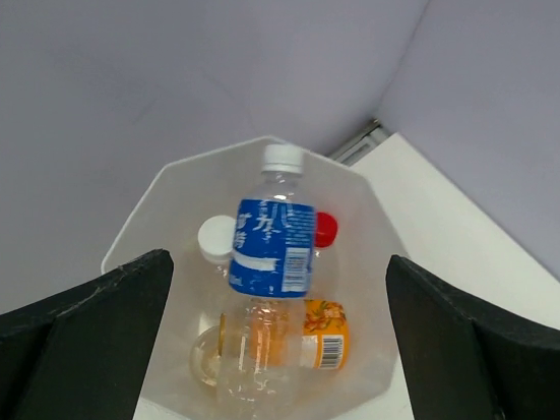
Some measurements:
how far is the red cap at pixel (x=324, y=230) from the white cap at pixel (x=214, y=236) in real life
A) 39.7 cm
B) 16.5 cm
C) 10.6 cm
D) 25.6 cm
C) 10.6 cm

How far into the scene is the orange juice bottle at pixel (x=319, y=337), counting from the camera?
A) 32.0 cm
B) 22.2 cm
A) 32.0 cm

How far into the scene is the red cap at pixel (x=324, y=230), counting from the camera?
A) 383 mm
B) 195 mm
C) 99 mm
A) 383 mm

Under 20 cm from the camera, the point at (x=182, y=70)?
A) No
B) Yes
A) No

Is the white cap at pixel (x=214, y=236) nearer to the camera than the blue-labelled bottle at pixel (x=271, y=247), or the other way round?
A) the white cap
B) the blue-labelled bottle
B) the blue-labelled bottle

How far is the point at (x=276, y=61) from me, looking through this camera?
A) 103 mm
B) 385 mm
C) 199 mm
B) 385 mm

